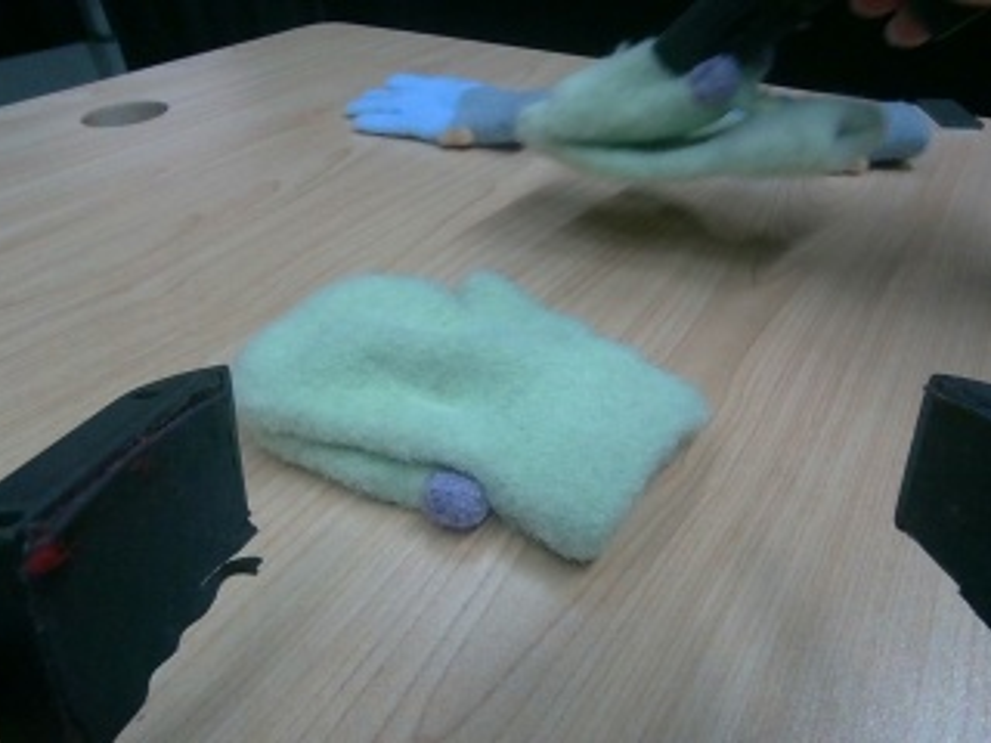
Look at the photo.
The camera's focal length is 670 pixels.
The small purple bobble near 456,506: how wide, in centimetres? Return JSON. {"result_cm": 1.5}
